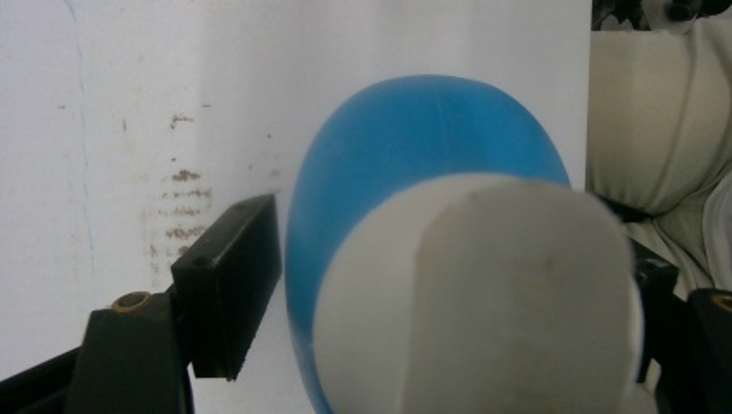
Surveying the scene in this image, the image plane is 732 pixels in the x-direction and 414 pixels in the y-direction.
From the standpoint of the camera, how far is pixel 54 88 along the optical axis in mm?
221

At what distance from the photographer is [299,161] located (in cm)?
22.1

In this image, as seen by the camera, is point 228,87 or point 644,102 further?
point 644,102

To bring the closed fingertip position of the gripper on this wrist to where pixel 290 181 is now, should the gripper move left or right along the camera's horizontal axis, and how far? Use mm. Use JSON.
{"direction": "left", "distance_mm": 54}

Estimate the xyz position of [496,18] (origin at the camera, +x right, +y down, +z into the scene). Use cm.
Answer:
(7.4, -10.9, 21.4)

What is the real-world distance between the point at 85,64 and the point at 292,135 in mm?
130

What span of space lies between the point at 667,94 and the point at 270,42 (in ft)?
1.069

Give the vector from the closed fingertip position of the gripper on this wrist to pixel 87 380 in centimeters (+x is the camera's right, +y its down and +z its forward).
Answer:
(-5.0, 1.8, -5.9)

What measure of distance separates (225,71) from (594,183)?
356 millimetres

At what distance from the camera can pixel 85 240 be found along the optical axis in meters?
0.227

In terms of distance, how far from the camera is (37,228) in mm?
227

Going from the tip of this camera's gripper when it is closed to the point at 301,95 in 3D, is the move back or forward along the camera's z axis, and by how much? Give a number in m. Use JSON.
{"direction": "forward", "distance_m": 0.105}

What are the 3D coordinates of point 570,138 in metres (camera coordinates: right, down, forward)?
(0.119, -0.040, 0.217)

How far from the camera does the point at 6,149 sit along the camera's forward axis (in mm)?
224

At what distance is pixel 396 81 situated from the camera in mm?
217

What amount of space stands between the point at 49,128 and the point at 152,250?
9.6cm

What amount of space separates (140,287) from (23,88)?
5.39 inches

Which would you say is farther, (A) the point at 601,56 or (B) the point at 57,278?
(A) the point at 601,56

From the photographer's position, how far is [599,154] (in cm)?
34.7

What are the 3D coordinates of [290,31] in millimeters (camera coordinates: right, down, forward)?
(-44, -102, 216)

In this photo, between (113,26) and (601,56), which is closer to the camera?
(113,26)

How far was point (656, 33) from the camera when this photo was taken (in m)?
0.332

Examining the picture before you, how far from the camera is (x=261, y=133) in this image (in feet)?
0.723

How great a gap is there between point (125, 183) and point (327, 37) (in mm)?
149

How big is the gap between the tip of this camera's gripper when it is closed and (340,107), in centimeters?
12.5
